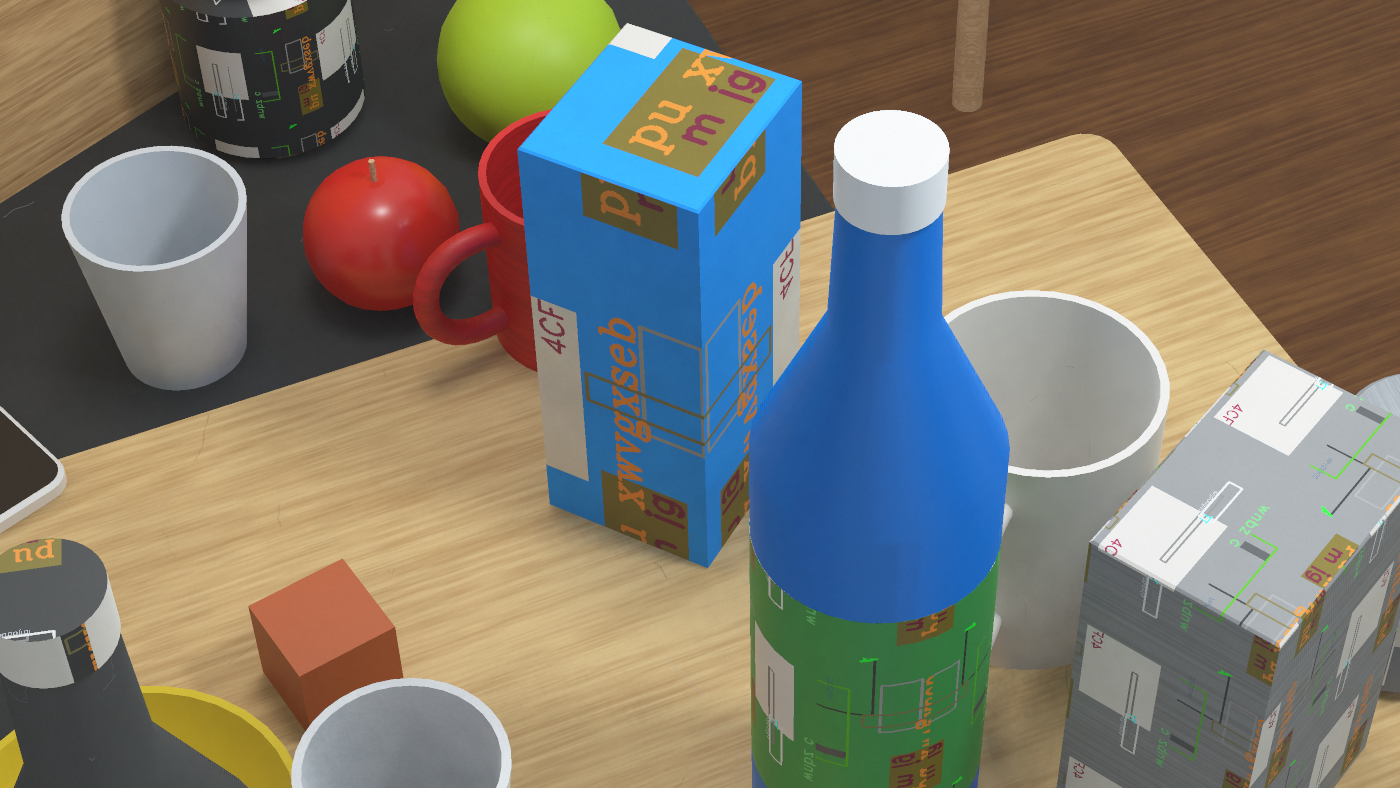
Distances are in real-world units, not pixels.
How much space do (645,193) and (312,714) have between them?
22.1cm

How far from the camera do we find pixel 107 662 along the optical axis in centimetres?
61.9

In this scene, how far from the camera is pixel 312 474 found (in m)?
1.034

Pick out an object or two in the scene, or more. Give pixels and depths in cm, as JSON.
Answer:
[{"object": "box", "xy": [662, 283], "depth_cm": 90.0}, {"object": "bottle", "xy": [876, 501], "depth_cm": 75.8}]

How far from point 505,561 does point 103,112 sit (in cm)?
30.5

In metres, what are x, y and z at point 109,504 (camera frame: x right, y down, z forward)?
(-0.224, 0.042, 1.026)

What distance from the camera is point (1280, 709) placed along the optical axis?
0.806 m

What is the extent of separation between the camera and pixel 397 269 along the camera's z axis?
1.059m

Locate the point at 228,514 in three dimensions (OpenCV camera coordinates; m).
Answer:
(-0.178, 0.045, 1.021)

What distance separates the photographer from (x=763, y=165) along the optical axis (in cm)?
90.6

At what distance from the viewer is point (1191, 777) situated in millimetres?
837

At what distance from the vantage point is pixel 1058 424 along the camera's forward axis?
990 millimetres

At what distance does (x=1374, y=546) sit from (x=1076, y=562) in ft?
0.450

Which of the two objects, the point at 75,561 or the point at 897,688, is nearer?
the point at 75,561

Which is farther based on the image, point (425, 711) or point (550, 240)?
point (550, 240)

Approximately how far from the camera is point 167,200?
1.065 m

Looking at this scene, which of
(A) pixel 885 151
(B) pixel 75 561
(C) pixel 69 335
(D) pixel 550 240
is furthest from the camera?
(C) pixel 69 335

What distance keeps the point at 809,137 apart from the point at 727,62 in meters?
1.578
